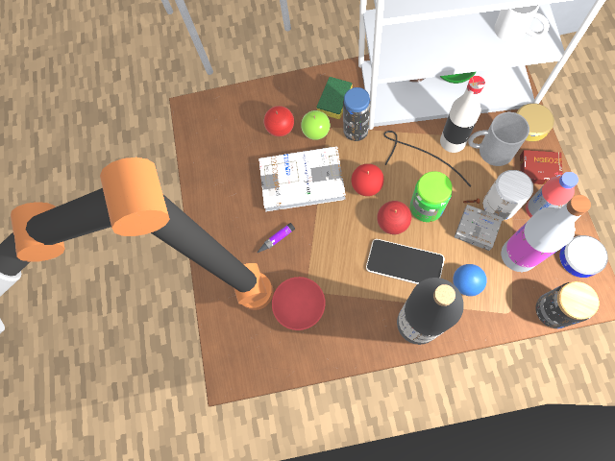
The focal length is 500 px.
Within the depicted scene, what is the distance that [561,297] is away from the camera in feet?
3.00

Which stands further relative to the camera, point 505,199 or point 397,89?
point 397,89

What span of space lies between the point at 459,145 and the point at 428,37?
0.807ft

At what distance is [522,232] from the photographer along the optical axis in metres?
0.94

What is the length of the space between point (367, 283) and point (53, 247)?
62.5cm

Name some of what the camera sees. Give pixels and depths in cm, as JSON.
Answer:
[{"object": "sponge", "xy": [333, 97], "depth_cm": 119.8}, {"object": "jar", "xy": [567, 304], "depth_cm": 91.0}, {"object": "mug", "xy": [505, 132], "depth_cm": 113.2}, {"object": "can", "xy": [508, 194], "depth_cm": 99.9}]

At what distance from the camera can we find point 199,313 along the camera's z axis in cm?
108.5

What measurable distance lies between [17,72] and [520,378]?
2.32 metres

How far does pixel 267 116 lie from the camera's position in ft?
3.81

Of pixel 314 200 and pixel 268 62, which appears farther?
pixel 268 62

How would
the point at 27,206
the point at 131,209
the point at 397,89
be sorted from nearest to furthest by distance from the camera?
1. the point at 131,209
2. the point at 27,206
3. the point at 397,89

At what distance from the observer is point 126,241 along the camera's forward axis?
1.85m

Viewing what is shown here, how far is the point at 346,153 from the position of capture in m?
1.18

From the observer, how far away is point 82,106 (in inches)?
81.21

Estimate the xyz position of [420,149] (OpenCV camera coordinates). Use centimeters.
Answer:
(26.5, -19.0, 116.2)

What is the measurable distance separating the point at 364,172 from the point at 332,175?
8.5 centimetres

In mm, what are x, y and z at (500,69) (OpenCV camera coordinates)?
(466, -389, 1200)

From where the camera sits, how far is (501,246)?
107.8 centimetres
